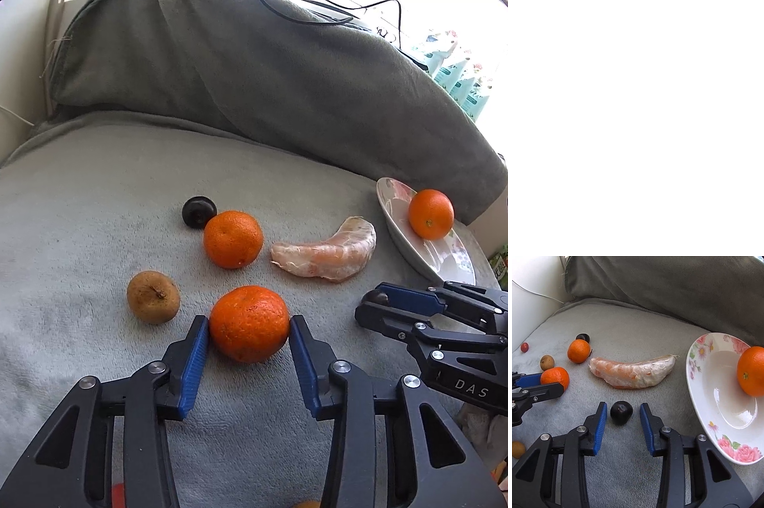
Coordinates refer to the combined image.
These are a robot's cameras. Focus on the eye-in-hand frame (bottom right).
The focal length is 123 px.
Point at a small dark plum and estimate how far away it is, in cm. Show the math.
Pixel: (621, 412)
Opposite edges: (611, 406), (629, 418)
Size in pixels = sqrt((629 - 611)^2 + (418 - 406)^2) = 22 px
Real size ≈ 2.0 cm
Distance from the camera = focal length * real size / size in pixels = 123 * 2.0 / 22 = 11.2 cm
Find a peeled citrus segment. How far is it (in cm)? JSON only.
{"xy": [631, 373], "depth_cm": 12.5}
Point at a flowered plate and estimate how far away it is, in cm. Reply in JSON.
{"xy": [700, 376], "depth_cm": 11.4}
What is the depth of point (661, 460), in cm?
9.0
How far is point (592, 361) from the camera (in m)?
0.152
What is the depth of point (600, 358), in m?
0.150
